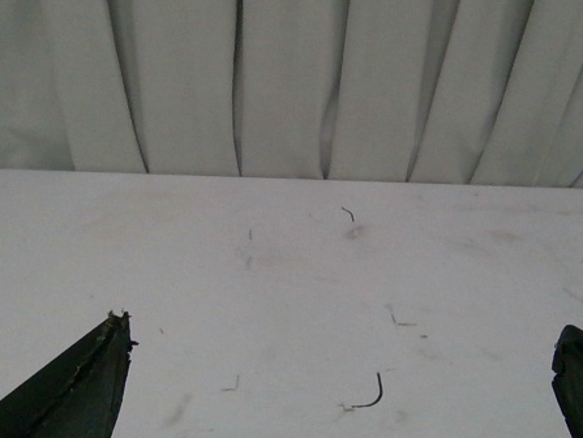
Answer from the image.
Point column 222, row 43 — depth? 23.0 in.
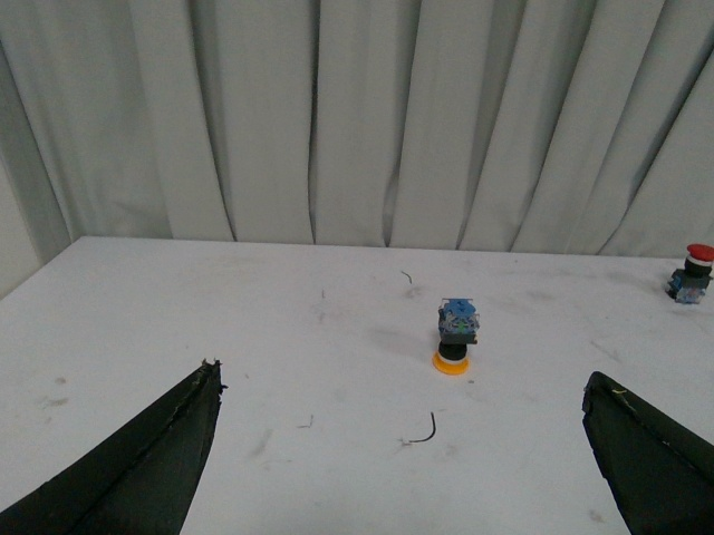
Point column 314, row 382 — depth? 17.7 in.
